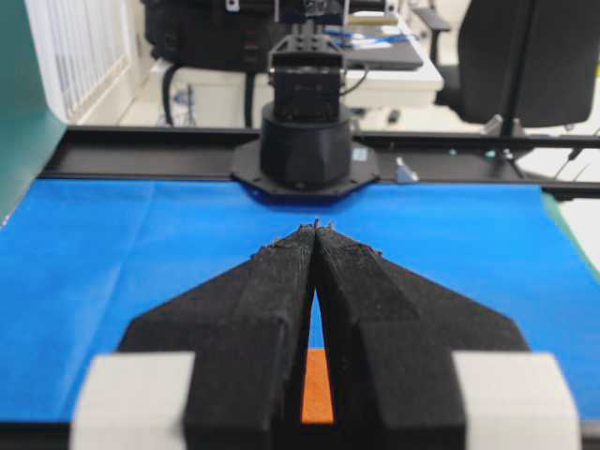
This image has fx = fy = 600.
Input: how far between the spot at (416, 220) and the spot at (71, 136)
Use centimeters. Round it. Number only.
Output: 51
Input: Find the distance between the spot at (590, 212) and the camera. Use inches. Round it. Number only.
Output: 30
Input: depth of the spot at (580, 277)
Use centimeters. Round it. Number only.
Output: 64
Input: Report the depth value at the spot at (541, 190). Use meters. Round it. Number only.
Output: 0.79
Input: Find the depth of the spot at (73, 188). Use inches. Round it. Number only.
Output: 31
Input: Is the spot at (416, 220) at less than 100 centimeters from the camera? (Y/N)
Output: Y
